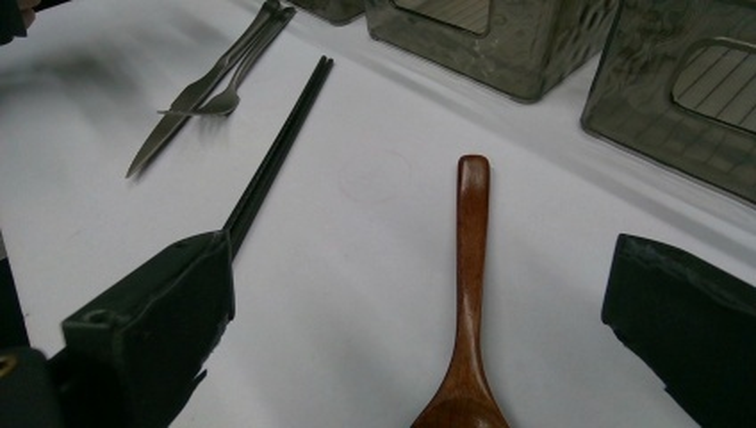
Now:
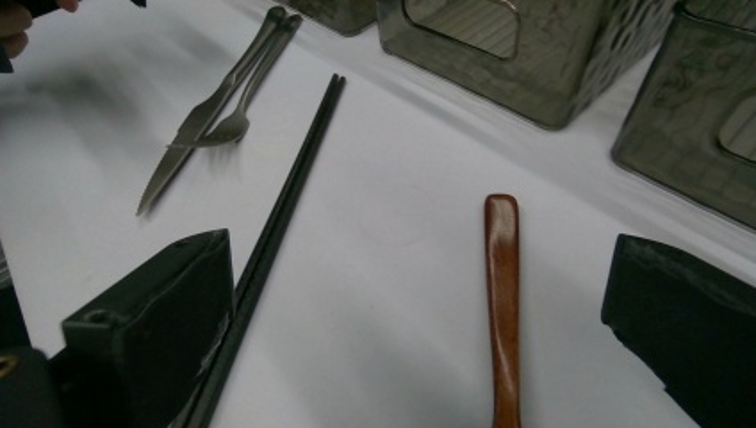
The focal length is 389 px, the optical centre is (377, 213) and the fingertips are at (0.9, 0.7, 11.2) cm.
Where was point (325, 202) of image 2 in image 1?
[307, 166]
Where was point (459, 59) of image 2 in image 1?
[440, 40]
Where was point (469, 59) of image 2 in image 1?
[449, 39]
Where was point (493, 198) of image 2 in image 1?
[465, 158]
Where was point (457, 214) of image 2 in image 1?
[432, 176]
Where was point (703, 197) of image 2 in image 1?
[665, 157]
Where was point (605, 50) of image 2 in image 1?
[572, 24]
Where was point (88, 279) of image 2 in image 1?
[75, 234]
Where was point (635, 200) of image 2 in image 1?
[603, 162]
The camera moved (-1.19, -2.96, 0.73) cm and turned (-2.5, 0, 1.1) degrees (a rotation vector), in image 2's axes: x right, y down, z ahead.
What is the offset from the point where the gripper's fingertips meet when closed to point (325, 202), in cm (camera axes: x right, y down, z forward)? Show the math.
Same point in image 1: (307, 166)
Lens distortion: small
Corrected for the turn = (307, 166) rotated by (2.5, 0, -1.1) degrees = (306, 150)
Shift in y = 150 - 202 = -52 px
Pixels from centre = 150 - 213 = -63 px
Depth = (focal length × move down - pixels from centre × move ahead) / shift = (389 × (-2.96) - (-63) × 0.73) / (-52) = (-1151.44 - (-45.99)) / (-52) = -1105.45 / (-52) = 21.3 cm
Right of the camera = (x - centre x) × depth / focal length = (325 - 377) × 21.3 / 389 = -2.8 cm
Down from the camera = (y - centre y) × depth / focal length = (202 - 213) × 21.3 / 389 = -0.6 cm
Offset = (right, down, depth) - fingertips = (-2.8, -0.6, 21.3) - (0.9, 0.7, 11.2) = (-3.7, -1.3, 10.1) cm
Between the fingers? no
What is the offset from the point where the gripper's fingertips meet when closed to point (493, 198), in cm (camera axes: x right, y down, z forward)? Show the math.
Same point in image 1: (465, 158)
Lens distortion: small
Corrected for the turn = (465, 158) rotated by (2.5, 0, -1.1) degrees = (464, 139)
Shift in y = 139 - 198 = -59 px
Pixels from centre = 139 - 213 = -74 px
Depth = (focal length × move down - pixels from centre × move ahead) / shift = (389 × (-2.96) - (-74) × 0.73) / (-59) = (-1151.44 - (-54.02)) / (-59) = -1097.42 / (-59) = 18.6 cm
Right of the camera = (x - centre x) × depth / focal length = (493 - 377) × 18.6 / 389 = 5.5 cm
Down from the camera = (y - centre y) × depth / focal length = (198 - 213) × 18.6 / 389 = -0.7 cm
Offset = (right, down, depth) - fingertips = (5.5, -0.7, 18.6) - (0.9, 0.7, 11.2) = (4.6, -1.4, 7.4) cm
Between the fingers? no
